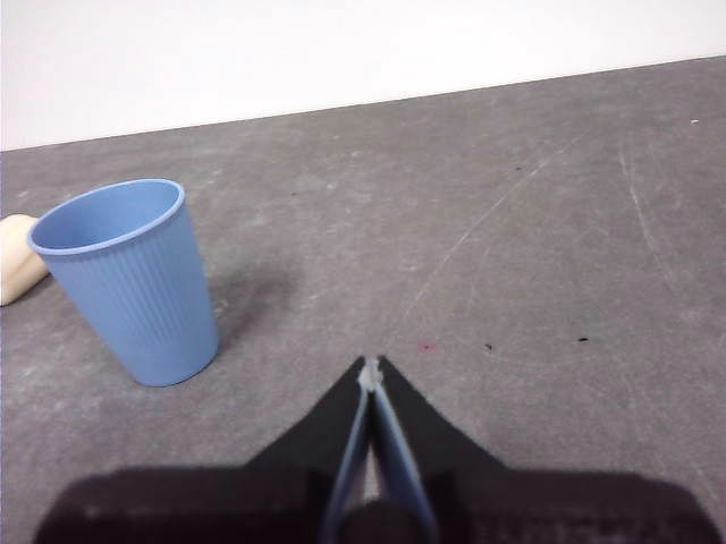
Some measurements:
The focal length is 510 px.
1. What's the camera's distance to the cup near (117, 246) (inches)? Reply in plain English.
Along the camera's viewing axis, the cup near (117, 246) is 9.8 in out.
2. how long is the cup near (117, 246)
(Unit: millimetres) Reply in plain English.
The longest side of the cup near (117, 246) is approximately 120 mm.
